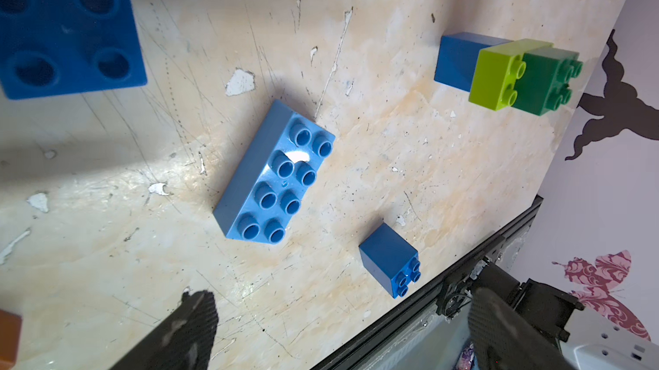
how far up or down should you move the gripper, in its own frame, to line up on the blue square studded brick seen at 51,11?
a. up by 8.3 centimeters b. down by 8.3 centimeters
a

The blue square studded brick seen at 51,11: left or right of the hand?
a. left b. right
a

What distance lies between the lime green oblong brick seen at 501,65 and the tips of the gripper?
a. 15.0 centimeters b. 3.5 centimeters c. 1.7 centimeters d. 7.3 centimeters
a

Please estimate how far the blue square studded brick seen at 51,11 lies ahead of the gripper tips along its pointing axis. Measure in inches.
0.6 inches.

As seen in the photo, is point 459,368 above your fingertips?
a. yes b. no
b

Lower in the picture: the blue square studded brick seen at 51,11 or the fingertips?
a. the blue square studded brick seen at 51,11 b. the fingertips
b

